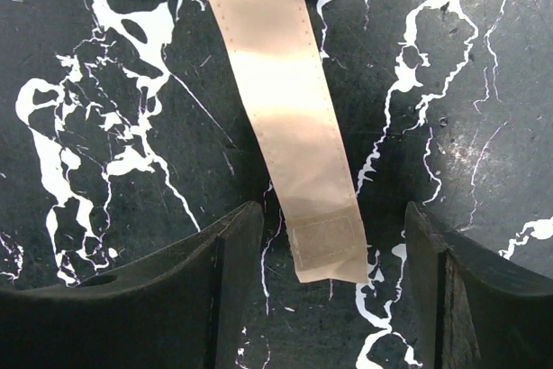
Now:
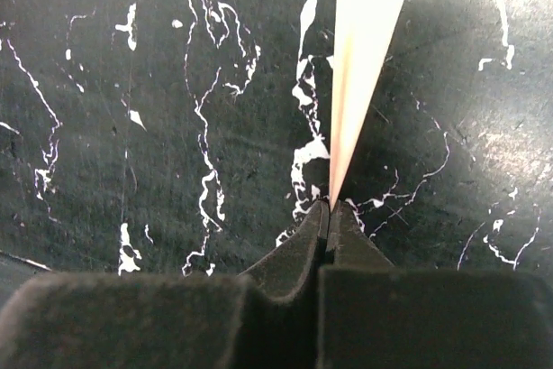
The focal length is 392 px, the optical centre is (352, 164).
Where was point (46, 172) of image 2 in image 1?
out of view
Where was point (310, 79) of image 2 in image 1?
[68, 266]
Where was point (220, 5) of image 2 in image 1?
out of view
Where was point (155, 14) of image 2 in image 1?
out of view
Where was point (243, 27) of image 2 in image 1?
[3, 234]
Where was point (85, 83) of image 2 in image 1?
out of view
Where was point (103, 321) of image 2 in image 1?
on the gripper
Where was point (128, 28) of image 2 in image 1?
out of view
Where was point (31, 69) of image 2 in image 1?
out of view
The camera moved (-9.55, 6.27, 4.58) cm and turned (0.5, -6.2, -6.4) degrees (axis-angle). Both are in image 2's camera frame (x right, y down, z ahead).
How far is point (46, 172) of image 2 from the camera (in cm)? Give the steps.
Same point in image 1: out of view, so can't triangulate
Estimated depth ≈ 17.5 cm
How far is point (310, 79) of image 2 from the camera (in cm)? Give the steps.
Same point in image 1: (68, 266)
Lens distortion: small
Without the rotation = (68, 266) rotated by (-0.5, 6.2, 6.4) degrees = (119, 235)
Parallax in x = 119 - 310 = -191 px
Pixels from centre = 119 - 352 = -233 px
Depth = (focal length · move right - pixels from centre · move ahead) / parallax = (392 · (-9.55) - (-233) · 4.58) / (-191) = (-3743.6 - (-1067.14)) / (-191) = -2676.46 / (-191) = 14.0 cm
